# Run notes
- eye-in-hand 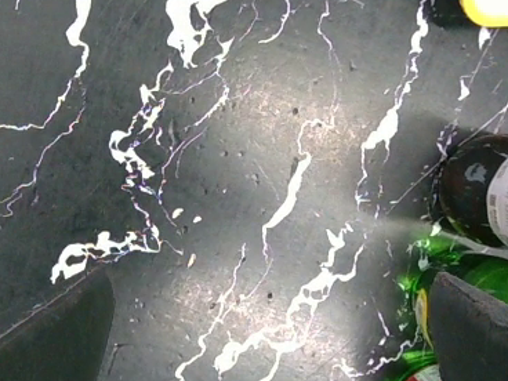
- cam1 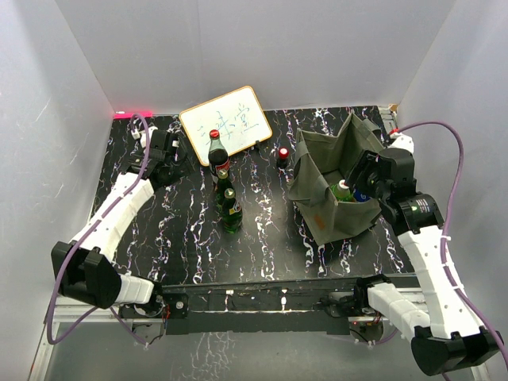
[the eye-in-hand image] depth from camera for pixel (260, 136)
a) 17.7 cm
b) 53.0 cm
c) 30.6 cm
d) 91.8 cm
c)
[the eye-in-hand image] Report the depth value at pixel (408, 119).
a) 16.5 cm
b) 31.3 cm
b)
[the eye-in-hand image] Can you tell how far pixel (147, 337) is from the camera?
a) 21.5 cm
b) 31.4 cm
b)
